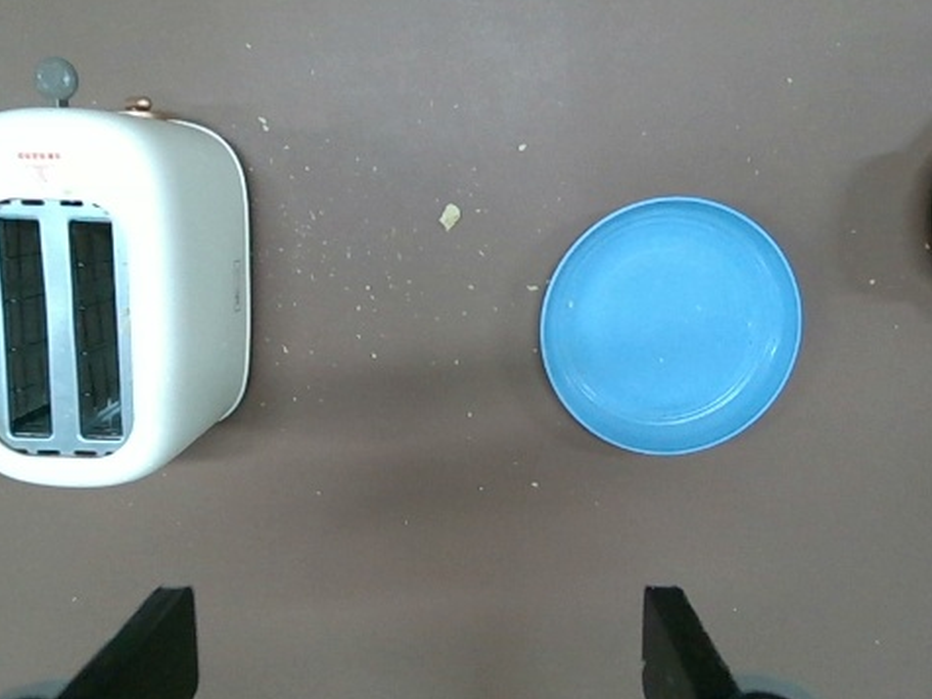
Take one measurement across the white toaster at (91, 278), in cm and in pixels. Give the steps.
Physical span ≈ 21.7 cm
Opposite edges: (91, 110), (91, 486)
Span in pixels = 486 - 110 = 376 px
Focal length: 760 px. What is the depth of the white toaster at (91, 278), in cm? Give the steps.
Depth = focal length · physical span / span in pixels = 760 · 21.7 / 376 = 43.9 cm
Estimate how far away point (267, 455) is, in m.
0.616
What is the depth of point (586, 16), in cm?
55.9
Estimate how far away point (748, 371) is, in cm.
59.5
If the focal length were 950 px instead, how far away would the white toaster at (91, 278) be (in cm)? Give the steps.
Depth = focal length · physical span / span in pixels = 950 · 21.7 / 376 = 54.8 cm
